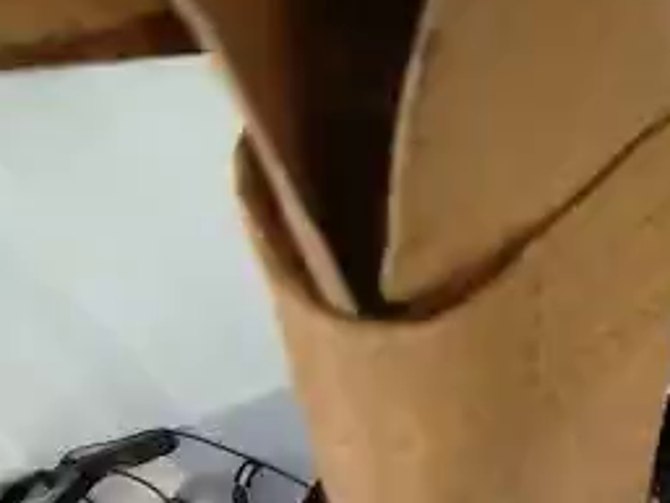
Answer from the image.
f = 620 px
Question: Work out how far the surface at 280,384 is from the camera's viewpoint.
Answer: The surface at 280,384 sits 1.94 meters from the camera.

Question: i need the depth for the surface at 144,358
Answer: The camera sees the surface at 144,358 at a depth of 2.13 meters.

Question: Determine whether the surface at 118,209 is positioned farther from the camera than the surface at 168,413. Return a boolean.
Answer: false

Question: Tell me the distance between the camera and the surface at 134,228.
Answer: The surface at 134,228 is at a depth of 1.85 meters.

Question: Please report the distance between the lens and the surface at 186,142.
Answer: The camera sees the surface at 186,142 at a depth of 1.61 meters.

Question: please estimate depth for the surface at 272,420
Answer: Looking through the camera, the surface at 272,420 is about 2.04 meters away.

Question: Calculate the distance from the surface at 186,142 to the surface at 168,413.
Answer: Going straight from the surface at 186,142 to the surface at 168,413 covers 0.94 meters.

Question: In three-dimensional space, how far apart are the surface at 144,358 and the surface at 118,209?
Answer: The estimated distance from the surface at 118,209 to the surface at 144,358 is 0.49 meters.

